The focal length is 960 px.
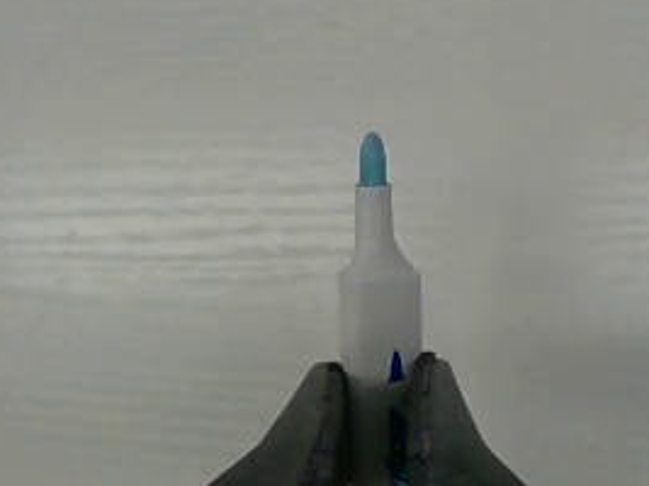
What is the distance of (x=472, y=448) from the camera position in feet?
0.346

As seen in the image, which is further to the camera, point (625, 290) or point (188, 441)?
point (188, 441)

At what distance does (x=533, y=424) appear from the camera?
0.740ft

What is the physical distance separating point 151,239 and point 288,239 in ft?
0.115

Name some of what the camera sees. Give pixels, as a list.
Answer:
- uncapped pen (373, 292)

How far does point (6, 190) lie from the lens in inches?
10.06

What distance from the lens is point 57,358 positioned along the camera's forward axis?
25.1 centimetres

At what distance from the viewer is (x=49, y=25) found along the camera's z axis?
0.254 metres

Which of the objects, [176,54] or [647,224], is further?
[176,54]

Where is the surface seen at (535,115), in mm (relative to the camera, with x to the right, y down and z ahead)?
(51, -31, 227)

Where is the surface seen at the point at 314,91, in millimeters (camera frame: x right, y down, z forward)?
(-2, -37, 239)

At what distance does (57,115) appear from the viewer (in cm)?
25.3

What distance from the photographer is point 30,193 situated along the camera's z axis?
0.833 feet

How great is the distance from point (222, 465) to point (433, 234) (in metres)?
0.078

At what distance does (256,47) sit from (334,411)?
142 millimetres

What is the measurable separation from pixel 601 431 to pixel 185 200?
116 millimetres

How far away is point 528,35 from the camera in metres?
0.228
